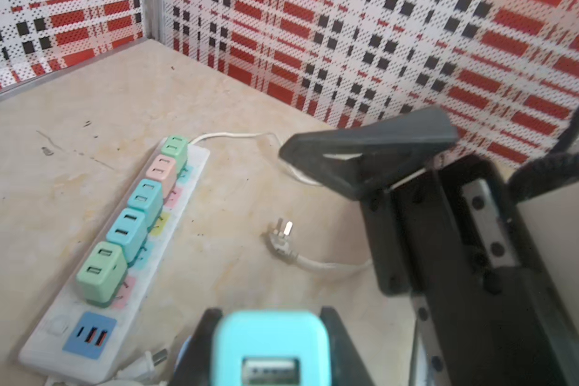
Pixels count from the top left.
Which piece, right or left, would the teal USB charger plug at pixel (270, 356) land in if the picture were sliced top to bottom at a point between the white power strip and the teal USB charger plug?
right
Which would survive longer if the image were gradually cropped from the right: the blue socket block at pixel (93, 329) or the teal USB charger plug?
the blue socket block
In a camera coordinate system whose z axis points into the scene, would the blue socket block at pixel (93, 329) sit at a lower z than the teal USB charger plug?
no
